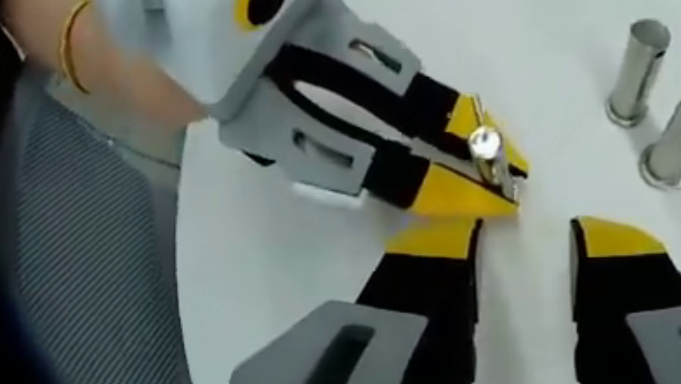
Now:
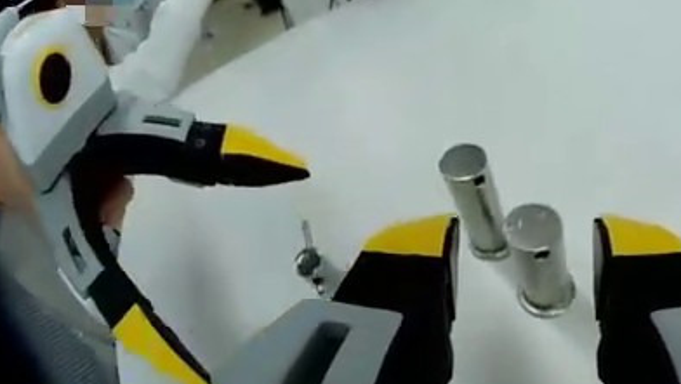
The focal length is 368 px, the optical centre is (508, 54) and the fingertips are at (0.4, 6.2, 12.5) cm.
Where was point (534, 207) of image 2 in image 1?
out of view
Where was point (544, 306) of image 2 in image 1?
[661, 178]
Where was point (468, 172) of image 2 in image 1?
[654, 45]
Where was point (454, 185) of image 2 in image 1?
[635, 49]
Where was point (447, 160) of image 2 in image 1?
[639, 28]
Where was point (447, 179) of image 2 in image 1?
[631, 43]
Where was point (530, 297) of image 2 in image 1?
[652, 167]
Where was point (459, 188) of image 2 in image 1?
[636, 54]
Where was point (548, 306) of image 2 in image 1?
[663, 179]
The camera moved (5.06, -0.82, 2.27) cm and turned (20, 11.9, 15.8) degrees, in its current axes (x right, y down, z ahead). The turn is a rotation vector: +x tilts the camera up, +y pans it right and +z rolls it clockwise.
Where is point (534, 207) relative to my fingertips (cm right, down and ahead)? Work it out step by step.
In image 1: out of view, so can't triangulate
Estimated depth ≈ 11.6 cm
Right of the camera ≈ 0.9 cm
Down from the camera ≈ 5.2 cm
From the fingertips = (right, down, depth) − fingertips = (0.9, 5.2, 11.6) − (0.4, 6.2, 12.5) = (0.5, -1.0, -0.9) cm
Between the fingers? maybe
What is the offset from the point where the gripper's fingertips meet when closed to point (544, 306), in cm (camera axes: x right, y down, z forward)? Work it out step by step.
In image 1: (661, 178)
Lens distortion: too large to triangulate
Estimated depth ≈ 13.4 cm
Right of the camera ≈ 1.6 cm
Down from the camera ≈ 11.1 cm
From the fingertips = (right, down, depth) − fingertips = (1.6, 11.1, 13.4) − (0.4, 6.2, 12.5) = (1.2, 4.9, 0.9) cm
Between the fingers? no
